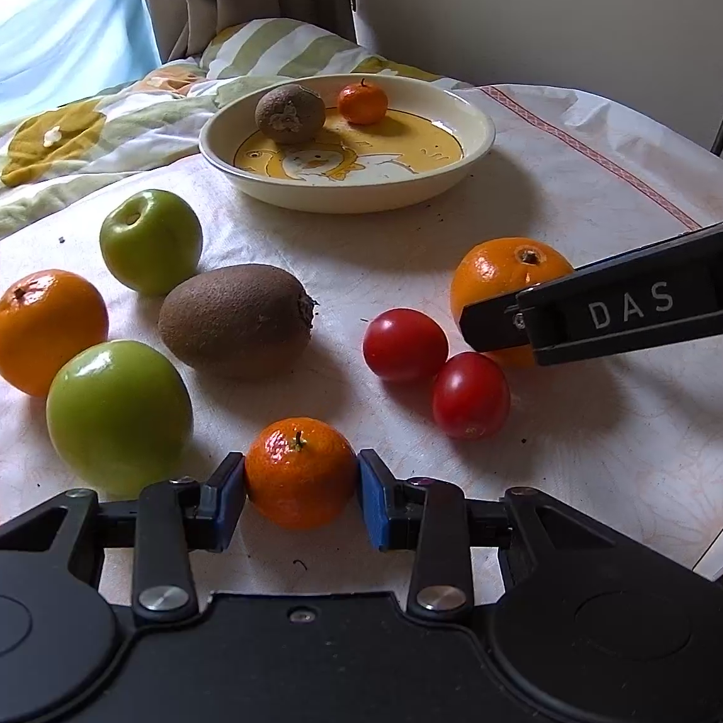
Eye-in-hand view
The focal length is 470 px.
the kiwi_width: 65 millimetres
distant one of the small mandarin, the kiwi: the kiwi
